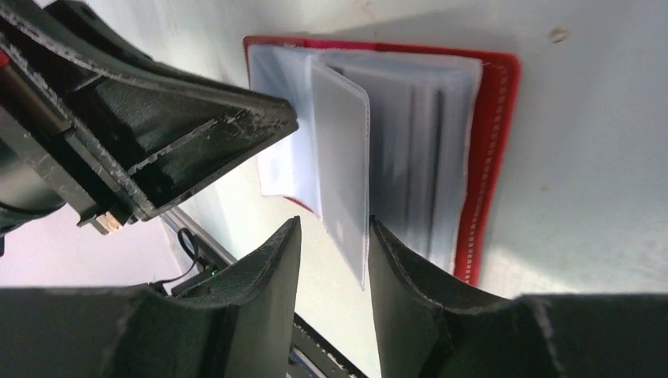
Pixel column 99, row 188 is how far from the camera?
Looks like 15.0 centimetres.
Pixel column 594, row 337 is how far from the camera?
Looks like 3.0 centimetres.
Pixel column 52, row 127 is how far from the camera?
Looks like 13.7 centimetres.
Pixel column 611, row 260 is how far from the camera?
Looks like 10.3 centimetres.
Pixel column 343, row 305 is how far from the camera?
Looks like 24.7 centimetres.
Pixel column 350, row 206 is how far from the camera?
Looks like 16.3 centimetres.
